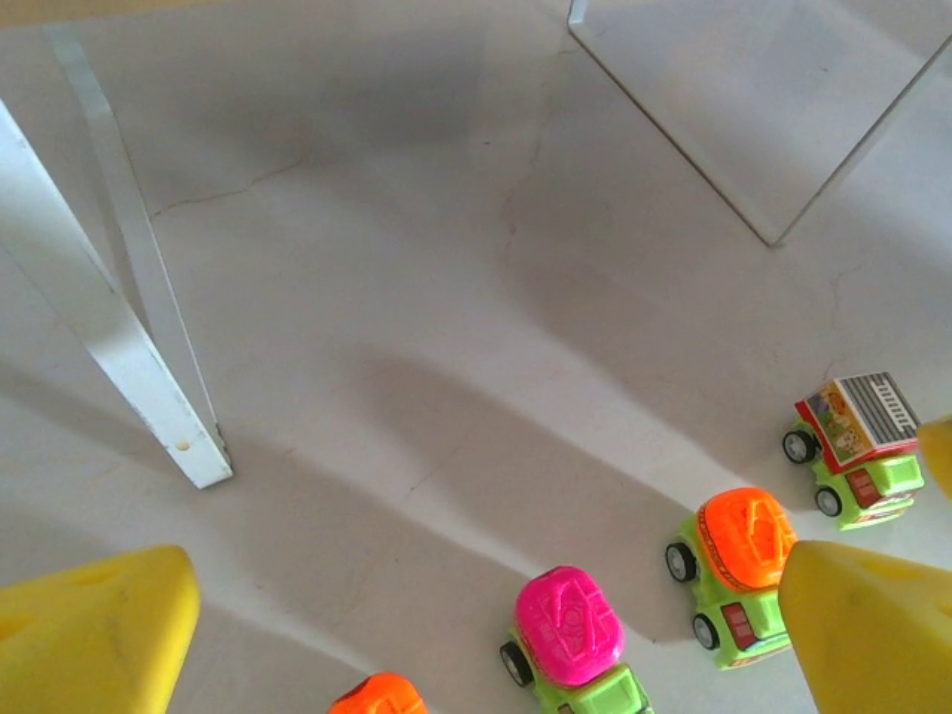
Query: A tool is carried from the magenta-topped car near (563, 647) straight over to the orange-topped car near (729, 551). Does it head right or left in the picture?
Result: right
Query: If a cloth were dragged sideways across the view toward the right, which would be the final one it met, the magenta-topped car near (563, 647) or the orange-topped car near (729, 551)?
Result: the orange-topped car
